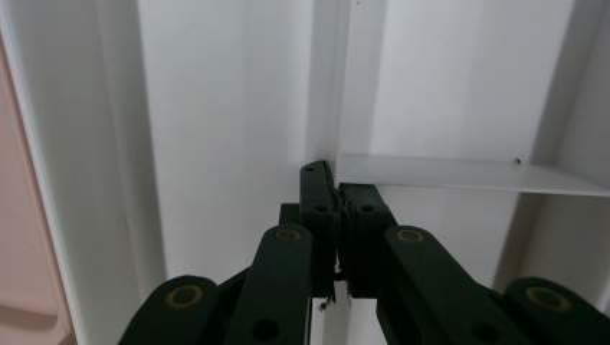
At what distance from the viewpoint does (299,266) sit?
61mm

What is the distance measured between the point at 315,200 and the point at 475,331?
0.147ft

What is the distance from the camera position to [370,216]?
75 millimetres

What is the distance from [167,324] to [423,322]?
4.3 centimetres

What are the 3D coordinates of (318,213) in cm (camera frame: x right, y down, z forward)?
(0.4, 1.0, 7.7)

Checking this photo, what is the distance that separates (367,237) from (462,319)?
3.0 cm

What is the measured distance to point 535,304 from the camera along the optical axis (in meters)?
0.053

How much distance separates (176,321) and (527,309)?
5.9 cm

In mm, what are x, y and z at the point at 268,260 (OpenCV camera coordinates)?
(-7, 18, 62)

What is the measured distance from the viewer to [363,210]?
0.254 feet

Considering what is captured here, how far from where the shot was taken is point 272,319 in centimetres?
5.0

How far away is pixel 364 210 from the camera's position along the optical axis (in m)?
0.078

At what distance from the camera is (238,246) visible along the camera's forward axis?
0.477ft

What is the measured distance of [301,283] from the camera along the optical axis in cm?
5.7

